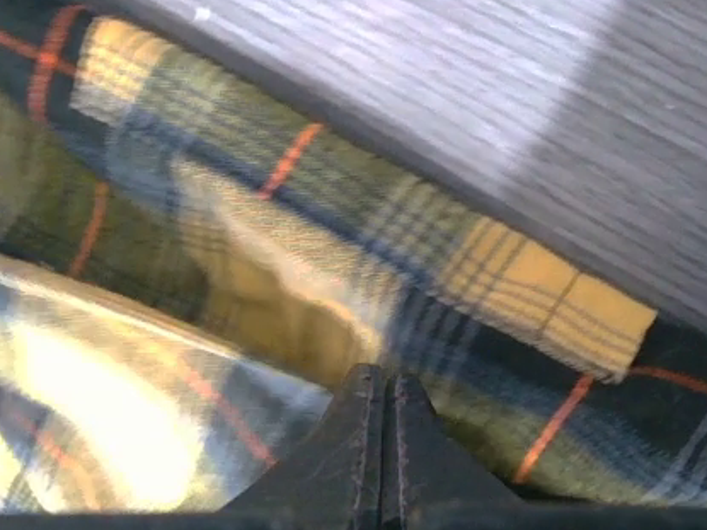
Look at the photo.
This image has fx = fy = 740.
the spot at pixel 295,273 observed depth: 15.7 cm
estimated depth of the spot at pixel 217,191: 15.6 cm
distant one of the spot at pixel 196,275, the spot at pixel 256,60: the spot at pixel 196,275
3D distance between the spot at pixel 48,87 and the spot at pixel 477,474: 12.9 cm
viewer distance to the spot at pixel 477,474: 8.7 cm
